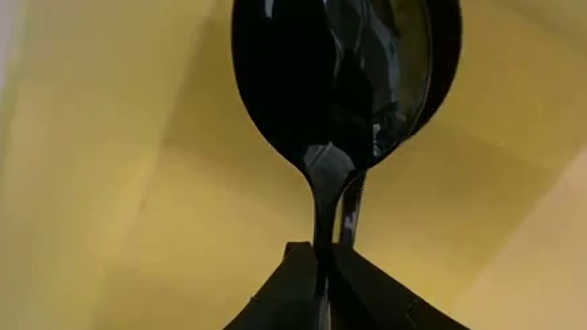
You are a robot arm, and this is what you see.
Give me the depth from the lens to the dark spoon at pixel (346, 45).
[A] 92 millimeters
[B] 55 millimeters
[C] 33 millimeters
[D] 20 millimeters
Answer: A
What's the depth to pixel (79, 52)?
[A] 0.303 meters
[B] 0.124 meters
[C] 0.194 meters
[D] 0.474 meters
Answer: B
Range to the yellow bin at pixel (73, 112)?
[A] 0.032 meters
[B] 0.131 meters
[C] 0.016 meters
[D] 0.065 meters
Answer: B
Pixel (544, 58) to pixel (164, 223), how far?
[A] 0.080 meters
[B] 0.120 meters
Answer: B
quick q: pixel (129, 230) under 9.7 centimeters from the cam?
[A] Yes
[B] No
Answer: B
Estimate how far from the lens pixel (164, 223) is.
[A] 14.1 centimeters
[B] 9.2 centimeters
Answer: A
